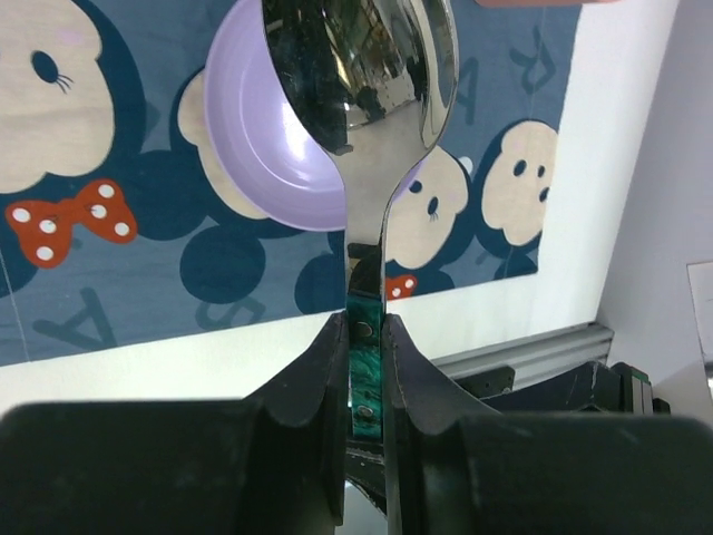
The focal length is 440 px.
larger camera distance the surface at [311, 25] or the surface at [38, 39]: surface at [38, 39]
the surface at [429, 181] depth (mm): 439
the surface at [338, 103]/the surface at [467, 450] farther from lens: surface at [338, 103]
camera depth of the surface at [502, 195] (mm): 487
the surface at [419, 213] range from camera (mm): 447
